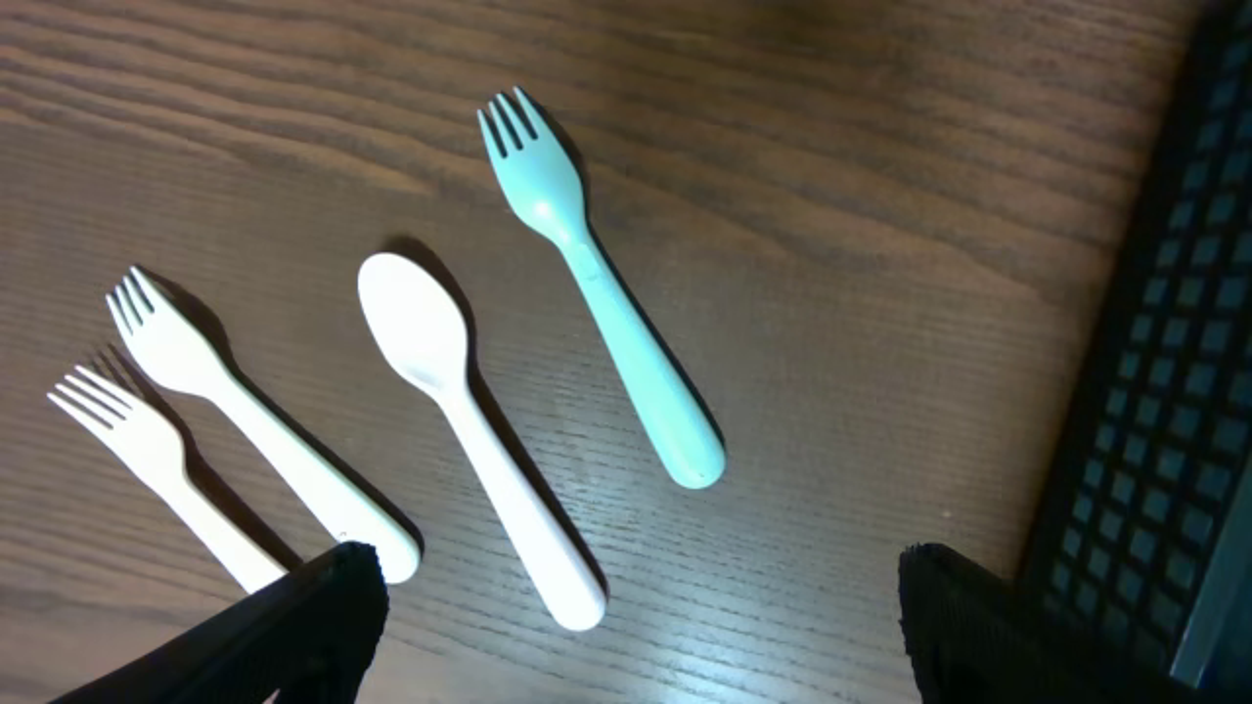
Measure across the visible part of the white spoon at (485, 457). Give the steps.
True size ≈ 15.9 cm
Edges: (381, 253), (573, 630)
Size in pixels = √((573 − 381)² + (630 − 253)²) = 423 px
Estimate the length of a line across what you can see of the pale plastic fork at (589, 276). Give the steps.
True size ≈ 15.9 cm
Edges: (494, 97), (701, 485)
Size in pixels = √((701 − 494)² + (485 − 97)²) = 440 px
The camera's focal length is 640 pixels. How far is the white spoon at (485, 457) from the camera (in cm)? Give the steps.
Depth = focal length × true size ÷ size in pixels = 640 × 15.9 ÷ 423 = 24.1 cm
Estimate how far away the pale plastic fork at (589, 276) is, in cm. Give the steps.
Depth = focal length × true size ÷ size in pixels = 640 × 15.9 ÷ 440 = 23.1 cm
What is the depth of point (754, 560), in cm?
24.3
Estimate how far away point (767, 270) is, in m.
0.230
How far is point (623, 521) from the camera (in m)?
0.244
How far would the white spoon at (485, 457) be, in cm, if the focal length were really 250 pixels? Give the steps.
Depth = focal length × true size ÷ size in pixels = 250 × 15.9 ÷ 423 = 9.4 cm
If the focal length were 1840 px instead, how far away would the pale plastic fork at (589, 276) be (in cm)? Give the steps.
Depth = focal length × true size ÷ size in pixels = 1840 × 15.9 ÷ 440 = 66.5 cm
